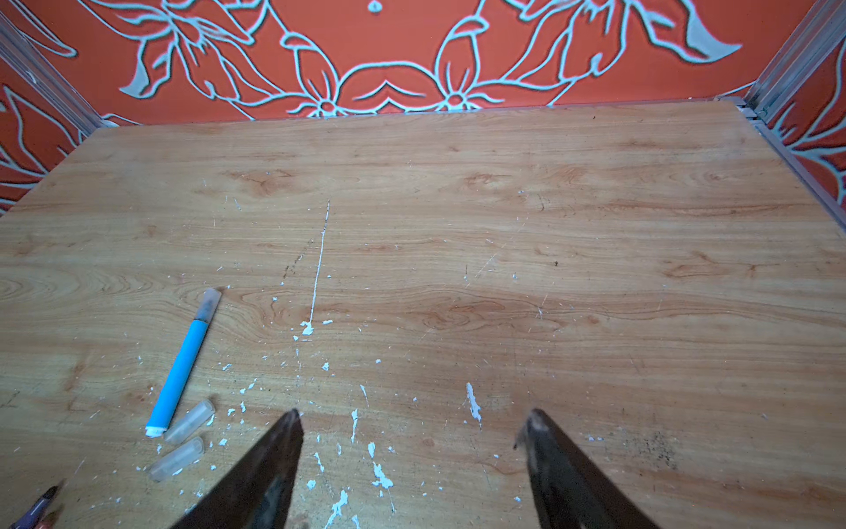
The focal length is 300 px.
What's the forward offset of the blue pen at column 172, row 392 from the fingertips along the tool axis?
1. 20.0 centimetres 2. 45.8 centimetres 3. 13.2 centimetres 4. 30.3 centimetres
3.
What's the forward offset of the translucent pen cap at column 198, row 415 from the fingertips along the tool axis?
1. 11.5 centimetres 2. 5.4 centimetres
1.
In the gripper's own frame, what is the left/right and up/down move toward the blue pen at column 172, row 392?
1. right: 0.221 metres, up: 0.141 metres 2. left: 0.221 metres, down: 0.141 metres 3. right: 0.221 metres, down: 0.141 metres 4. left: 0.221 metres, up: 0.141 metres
2.
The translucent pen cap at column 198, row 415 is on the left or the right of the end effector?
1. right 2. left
2.
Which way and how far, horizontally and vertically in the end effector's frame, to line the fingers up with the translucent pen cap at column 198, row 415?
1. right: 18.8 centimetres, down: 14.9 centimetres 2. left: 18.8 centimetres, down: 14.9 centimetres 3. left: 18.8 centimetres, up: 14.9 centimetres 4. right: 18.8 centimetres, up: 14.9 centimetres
2.
